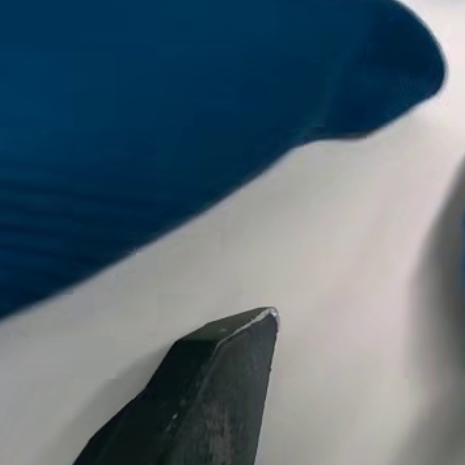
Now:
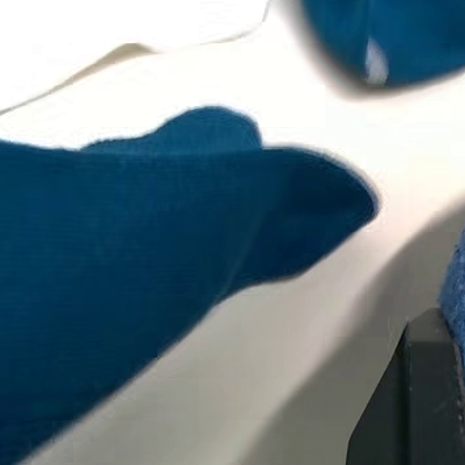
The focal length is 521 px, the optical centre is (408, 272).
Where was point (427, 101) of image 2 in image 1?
out of view
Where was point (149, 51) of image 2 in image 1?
out of view
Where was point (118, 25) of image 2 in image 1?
out of view
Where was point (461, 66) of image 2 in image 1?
out of view
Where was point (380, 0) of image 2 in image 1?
out of view
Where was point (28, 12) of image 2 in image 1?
out of view
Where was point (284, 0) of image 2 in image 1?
out of view
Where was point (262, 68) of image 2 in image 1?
out of view
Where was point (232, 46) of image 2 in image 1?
out of view
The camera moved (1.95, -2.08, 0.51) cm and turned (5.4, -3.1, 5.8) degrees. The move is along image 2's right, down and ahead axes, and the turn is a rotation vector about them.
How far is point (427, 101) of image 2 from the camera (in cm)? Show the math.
Match in image 1: out of view, so can't triangulate
Estimated depth ~ 20.1 cm
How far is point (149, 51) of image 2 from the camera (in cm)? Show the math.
Match in image 1: out of view, so can't triangulate
Estimated depth ~ 16.0 cm
